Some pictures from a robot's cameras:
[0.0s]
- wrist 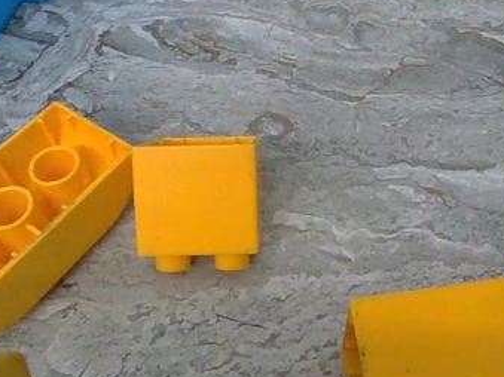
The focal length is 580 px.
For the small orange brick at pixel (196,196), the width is 32 mm.
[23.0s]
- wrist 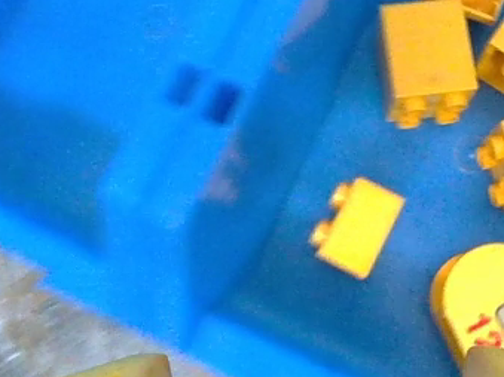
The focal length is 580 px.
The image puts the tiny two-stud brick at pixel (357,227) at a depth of 206 mm.
